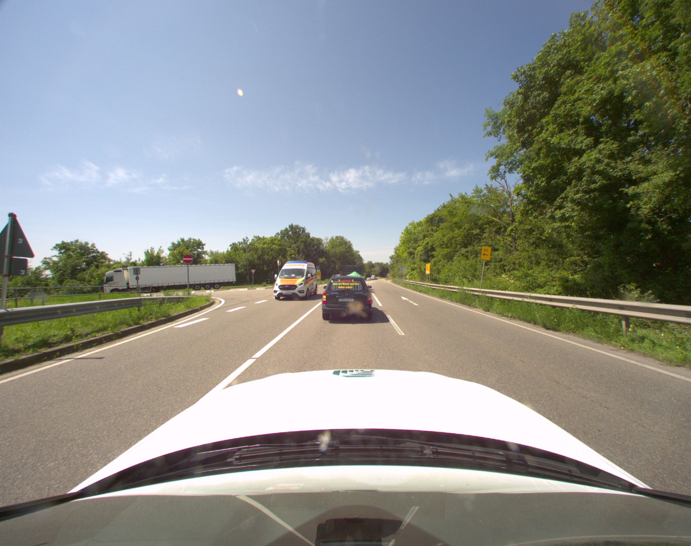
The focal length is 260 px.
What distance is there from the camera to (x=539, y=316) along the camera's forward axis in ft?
23.1

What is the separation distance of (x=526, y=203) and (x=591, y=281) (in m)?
3.72

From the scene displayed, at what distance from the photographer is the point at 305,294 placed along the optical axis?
15721 millimetres

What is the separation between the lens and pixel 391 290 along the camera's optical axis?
2303 cm

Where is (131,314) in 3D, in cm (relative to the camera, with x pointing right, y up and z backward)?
(-665, -130, -783)

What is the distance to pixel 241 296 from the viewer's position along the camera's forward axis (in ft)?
62.5

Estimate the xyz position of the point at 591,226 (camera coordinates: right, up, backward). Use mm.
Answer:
(8807, 1634, -9453)

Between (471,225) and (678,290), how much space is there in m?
13.4

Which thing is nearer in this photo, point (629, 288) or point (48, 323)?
point (48, 323)

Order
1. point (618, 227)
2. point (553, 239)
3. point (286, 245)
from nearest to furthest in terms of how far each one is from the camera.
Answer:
point (618, 227) < point (553, 239) < point (286, 245)

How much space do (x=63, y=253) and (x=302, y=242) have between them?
4362 centimetres

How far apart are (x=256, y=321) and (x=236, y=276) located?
3755 centimetres

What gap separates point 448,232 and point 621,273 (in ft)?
49.8

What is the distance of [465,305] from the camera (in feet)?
40.1

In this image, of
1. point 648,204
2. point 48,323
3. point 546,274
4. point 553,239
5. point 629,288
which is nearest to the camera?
point 48,323

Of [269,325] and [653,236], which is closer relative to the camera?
[269,325]

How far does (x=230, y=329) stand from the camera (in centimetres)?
720

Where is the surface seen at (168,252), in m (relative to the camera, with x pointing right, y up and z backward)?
(-33.41, 3.49, -47.63)

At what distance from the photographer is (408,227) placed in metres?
53.4

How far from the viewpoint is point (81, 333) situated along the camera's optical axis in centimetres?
610

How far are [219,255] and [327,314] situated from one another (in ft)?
164

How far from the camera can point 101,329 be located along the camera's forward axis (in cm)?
654

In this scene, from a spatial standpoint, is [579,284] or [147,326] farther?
[579,284]
